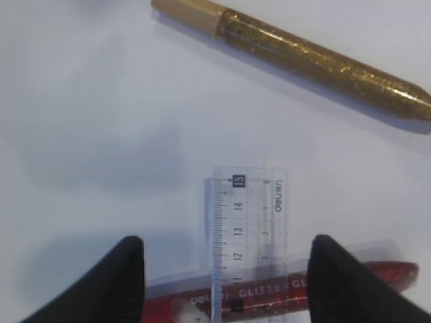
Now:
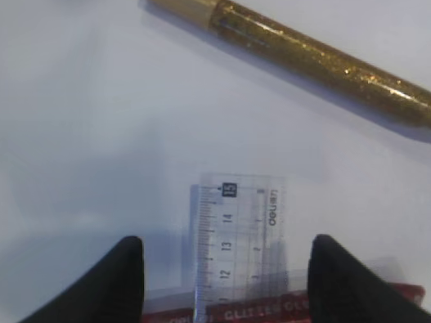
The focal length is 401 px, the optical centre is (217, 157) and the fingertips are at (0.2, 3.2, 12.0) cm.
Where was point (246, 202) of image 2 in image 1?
[254, 191]
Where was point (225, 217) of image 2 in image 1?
[236, 205]
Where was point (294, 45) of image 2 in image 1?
[294, 48]
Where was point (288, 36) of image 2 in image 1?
[288, 40]
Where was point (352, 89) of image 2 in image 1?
[347, 86]
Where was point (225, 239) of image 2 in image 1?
[236, 225]
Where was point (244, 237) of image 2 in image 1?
[253, 222]
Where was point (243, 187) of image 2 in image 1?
[250, 178]
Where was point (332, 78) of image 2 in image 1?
[329, 77]
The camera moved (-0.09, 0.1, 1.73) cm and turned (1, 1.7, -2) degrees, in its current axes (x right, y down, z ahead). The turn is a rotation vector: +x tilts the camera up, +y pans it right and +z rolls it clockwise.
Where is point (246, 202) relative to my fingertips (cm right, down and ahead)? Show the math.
In image 1: (254, 191)
Lens distortion: small
Corrected for the turn = (254, 191) rotated by (-1, -1.7, 2) degrees = (241, 199)
Disparity in x = 241 - 246 = -5 px, too small to triangulate
Depth by eye ≈ 14.0 cm
Right of the camera = (x - centre x) · depth / focal length = (246 - 217) · 14.0 / 401 = 1.0 cm
Down from the camera = (y - centre y) · depth / focal length = (202 - 157) · 14.0 / 401 = 1.6 cm
Offset = (right, down, depth) - fingertips = (1.0, 1.6, 14.0) - (0.2, 3.2, 12.0) = (0.8, -1.6, 2.0) cm
Between the fingers? no
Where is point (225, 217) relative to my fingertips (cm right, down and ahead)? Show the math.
In image 1: (236, 205)
Lens distortion: small
Corrected for the turn = (236, 205) rotated by (-1, -1.7, 2) degrees = (222, 212)
Disparity in y = 212 - 217 = -5 px, too small to triangulate
Depth by eye ≈ 14.2 cm
Right of the camera = (x - centre x) · depth / focal length = (225 - 217) · 14.2 / 401 = 0.3 cm
Down from the camera = (y - centre y) · depth / focal length = (217 - 157) · 14.2 / 401 = 2.1 cm
Offset = (right, down, depth) - fingertips = (0.3, 2.1, 14.2) - (0.2, 3.2, 12.0) = (0.1, -1.1, 2.2) cm
Between the fingers? no
